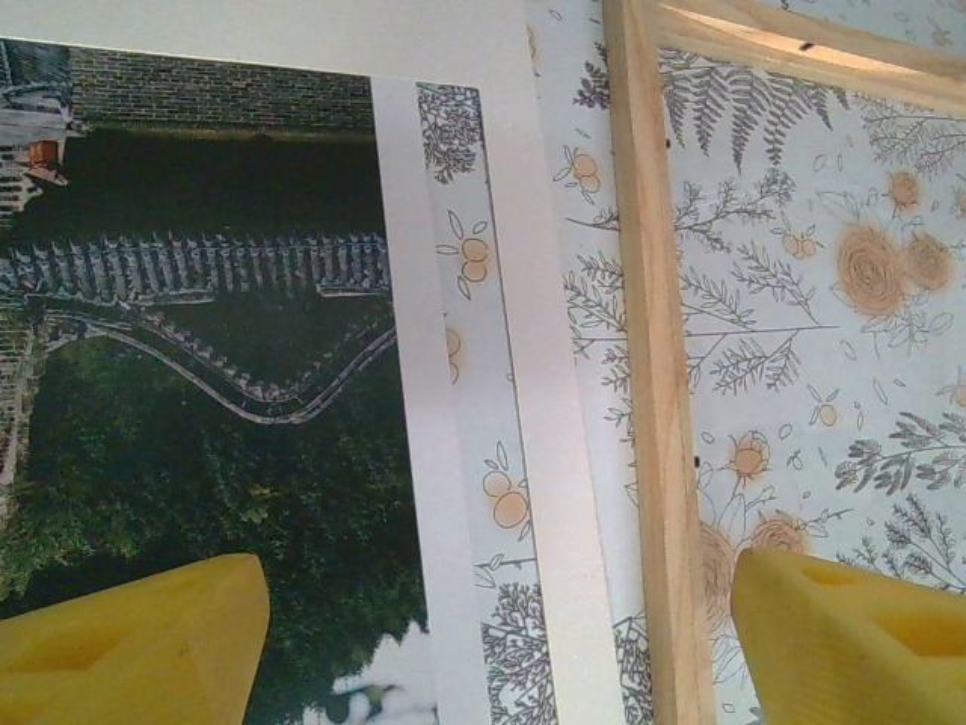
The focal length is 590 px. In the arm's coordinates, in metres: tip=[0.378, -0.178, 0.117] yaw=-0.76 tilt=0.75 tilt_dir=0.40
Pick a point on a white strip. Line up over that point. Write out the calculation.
White strip: at (417, 298)
Spot straight below the gripper: (391, 540)
Error right in the image: about 0.007 m
Error up in the image: about 0.080 m
Image right, in the arm's axes = (cos(yaw), sin(yaw)) = (cos(-0.76), sin(-0.76)) = (0.725, -0.689)
Image up, in the arm's axes = (-sin(yaw), cos(yaw)) = (0.689, 0.725)
Move = error right * image right + error up * image up = 0.007 * (0.725, -0.689) + 0.080 * (0.689, 0.725) = (0.060, 0.053) m
Target = tip + move = (0.378, -0.178) + (0.060, 0.053) = (0.438, -0.125) m
Distance to move = sqrt(0.060^2 + 0.053^2) = 0.080 m
Lined up already (within 0.02 m)? 0.080 >= 0.02, so no
